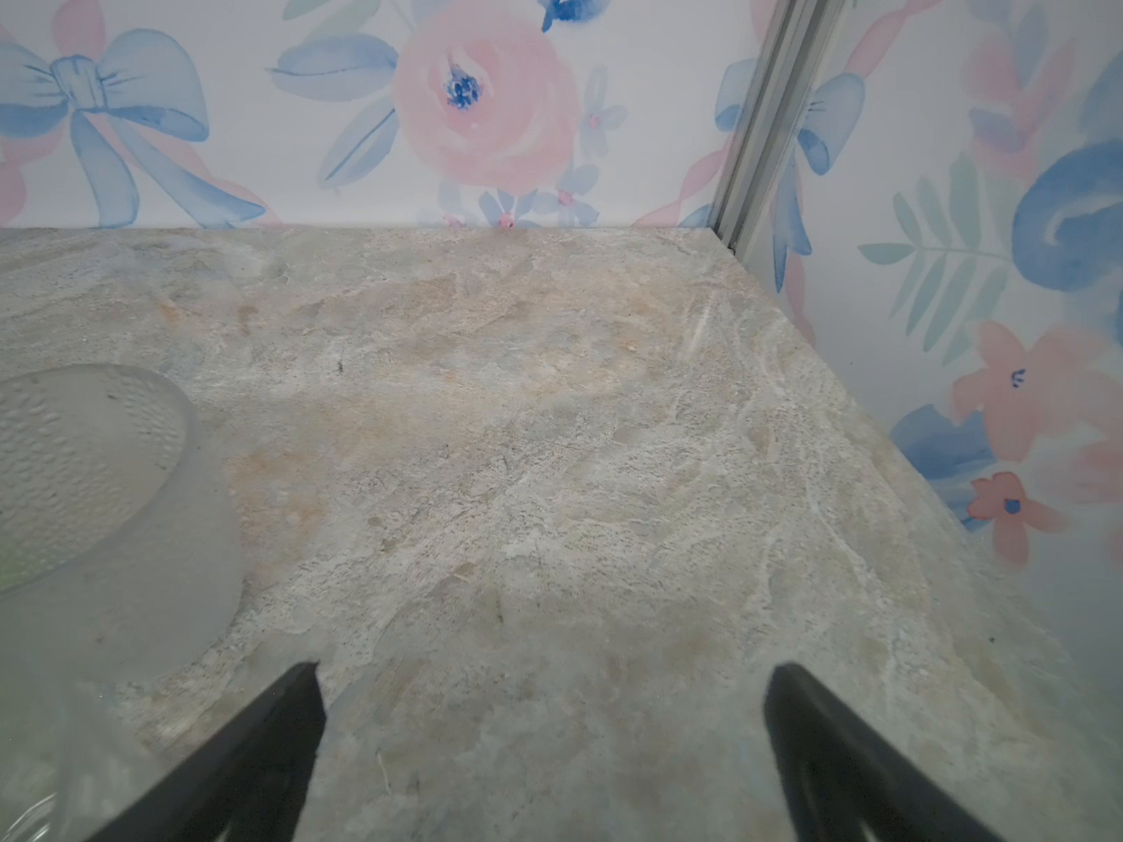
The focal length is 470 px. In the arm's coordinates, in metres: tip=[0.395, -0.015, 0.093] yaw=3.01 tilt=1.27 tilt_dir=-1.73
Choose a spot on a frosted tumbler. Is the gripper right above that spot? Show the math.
Frosted tumbler: at (121, 577)
Where the gripper would land: (518, 785)
Error right in the picture ≈ -0.107 m
Error up in the picture ≈ 0.030 m
Picture right, in the arm's axes = (cos(yaw), sin(yaw)) = (cos(3.01), sin(3.01)) = (-0.991, 0.131)
Picture up, in the arm's axes = (-sin(yaw), cos(yaw)) = (-0.131, -0.991)
Move = error right × picture right + error up × picture up = -0.107 × (-0.991, 0.131) + 0.030 × (-0.131, -0.991) = (0.102, -0.044) m
Target = tip + move = (0.395, -0.015) + (0.102, -0.044) = (0.497, -0.059) m
Distance to move = √(0.102² + (-0.044)²) = 0.111 m
Lined up (within 0.02 m)? 0.111 ≥ 0.02, so no
